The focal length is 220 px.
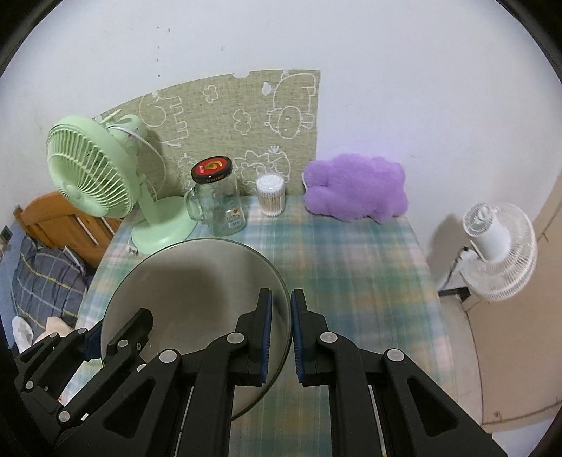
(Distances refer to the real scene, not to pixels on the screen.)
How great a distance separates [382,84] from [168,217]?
1.687 ft

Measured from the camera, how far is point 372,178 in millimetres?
371

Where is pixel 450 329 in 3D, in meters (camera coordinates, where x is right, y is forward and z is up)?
(0.972, 0.865, -0.503)

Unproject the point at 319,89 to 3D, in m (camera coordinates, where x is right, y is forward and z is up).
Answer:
(0.072, 0.315, 0.272)

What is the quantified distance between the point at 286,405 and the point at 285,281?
7.59 inches

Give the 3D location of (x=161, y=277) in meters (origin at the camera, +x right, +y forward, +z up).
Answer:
(-0.085, 0.139, -0.027)

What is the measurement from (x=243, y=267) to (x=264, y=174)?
31.9 cm

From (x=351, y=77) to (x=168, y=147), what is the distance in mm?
401

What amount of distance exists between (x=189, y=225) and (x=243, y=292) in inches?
13.10

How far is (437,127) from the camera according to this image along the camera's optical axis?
330 mm

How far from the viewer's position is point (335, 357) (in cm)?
6.7

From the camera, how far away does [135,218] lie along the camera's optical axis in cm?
47.2

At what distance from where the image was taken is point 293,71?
0.956 ft

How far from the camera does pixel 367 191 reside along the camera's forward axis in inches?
14.85

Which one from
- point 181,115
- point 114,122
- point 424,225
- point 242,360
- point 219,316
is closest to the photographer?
point 242,360

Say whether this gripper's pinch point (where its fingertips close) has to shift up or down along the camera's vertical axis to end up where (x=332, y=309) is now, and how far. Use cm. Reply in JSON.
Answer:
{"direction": "down", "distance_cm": 6.8}

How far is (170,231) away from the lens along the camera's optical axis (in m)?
0.405

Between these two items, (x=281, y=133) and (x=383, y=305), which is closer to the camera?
(x=383, y=305)

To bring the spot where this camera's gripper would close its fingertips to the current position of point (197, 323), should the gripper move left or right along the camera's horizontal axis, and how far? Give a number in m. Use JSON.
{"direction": "left", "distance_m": 0.065}

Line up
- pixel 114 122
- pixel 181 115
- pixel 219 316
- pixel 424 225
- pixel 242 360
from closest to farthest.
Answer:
pixel 242 360
pixel 219 316
pixel 114 122
pixel 181 115
pixel 424 225

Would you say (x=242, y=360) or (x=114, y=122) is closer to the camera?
(x=242, y=360)

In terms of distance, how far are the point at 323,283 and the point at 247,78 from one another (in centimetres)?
38.0

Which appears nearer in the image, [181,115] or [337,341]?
[337,341]

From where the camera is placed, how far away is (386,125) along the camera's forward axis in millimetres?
354

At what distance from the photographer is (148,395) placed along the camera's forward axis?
50 mm

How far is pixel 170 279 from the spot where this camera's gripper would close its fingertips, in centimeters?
8.2

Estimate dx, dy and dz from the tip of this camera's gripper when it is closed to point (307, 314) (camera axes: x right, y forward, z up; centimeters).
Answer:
(1.2, -3.3, 0.2)
